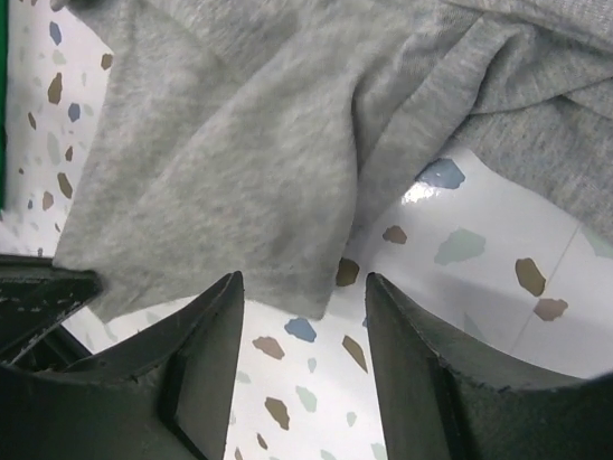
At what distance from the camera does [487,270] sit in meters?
0.159

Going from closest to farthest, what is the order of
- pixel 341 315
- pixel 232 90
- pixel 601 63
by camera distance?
pixel 601 63 → pixel 232 90 → pixel 341 315

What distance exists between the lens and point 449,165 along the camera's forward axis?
15.9cm

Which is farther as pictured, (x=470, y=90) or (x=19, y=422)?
(x=470, y=90)

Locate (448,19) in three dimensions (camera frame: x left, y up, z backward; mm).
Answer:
(-40, 60, -124)

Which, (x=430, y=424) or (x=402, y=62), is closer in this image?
(x=430, y=424)

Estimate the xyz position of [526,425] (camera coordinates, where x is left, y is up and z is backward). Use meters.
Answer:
(-0.024, -0.021, -0.047)

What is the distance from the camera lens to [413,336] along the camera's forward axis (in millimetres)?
92

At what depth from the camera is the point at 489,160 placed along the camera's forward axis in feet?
0.465

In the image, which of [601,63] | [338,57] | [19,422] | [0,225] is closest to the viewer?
[19,422]

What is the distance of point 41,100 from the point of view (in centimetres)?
31.3

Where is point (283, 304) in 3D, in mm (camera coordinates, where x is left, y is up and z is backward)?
(10, -32, -189)

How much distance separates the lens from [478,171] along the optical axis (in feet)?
0.504

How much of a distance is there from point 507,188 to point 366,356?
0.096 meters

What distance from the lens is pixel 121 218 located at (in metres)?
0.182

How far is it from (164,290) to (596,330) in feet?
0.562

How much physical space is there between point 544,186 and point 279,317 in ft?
0.454

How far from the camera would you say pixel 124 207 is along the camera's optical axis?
182 mm

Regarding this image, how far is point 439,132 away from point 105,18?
0.199 metres

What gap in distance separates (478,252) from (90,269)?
0.162m

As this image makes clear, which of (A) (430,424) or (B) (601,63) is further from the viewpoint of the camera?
(B) (601,63)

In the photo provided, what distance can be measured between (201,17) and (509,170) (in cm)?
12.0

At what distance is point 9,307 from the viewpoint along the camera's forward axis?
179 mm
